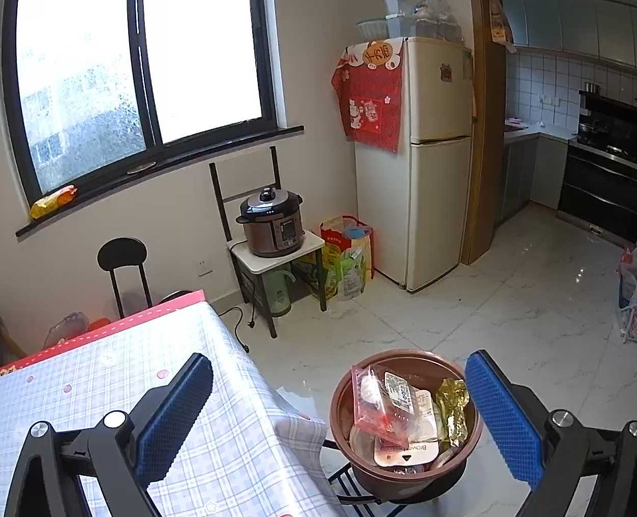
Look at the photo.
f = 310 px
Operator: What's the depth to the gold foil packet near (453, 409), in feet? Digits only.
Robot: 1.5
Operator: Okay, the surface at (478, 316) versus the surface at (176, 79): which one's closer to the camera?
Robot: surface at (176, 79)
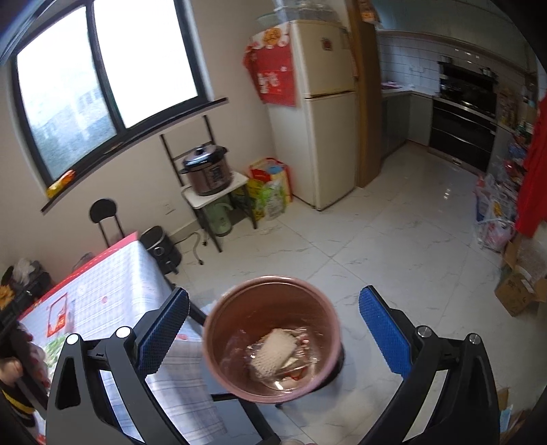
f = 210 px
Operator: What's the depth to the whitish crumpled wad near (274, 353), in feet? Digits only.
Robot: 1.4
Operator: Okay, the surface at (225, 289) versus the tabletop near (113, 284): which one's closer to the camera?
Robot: tabletop near (113, 284)
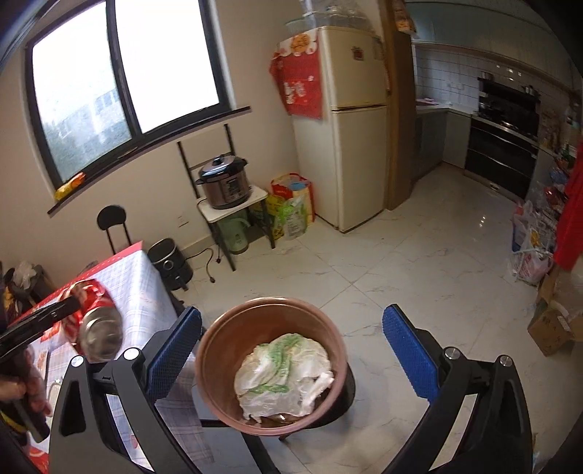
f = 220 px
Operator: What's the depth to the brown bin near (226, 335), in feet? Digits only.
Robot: 1.3
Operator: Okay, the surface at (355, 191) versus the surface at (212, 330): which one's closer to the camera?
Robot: surface at (212, 330)
